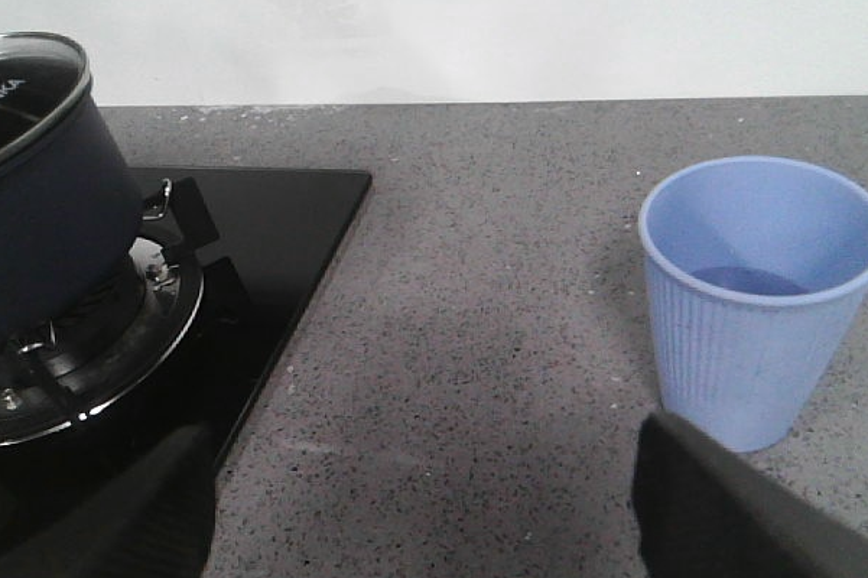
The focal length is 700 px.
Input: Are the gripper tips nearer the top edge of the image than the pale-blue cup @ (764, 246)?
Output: No
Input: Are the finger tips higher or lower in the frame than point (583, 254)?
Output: Lower
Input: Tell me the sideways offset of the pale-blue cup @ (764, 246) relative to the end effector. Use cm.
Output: Right by 13.2 cm
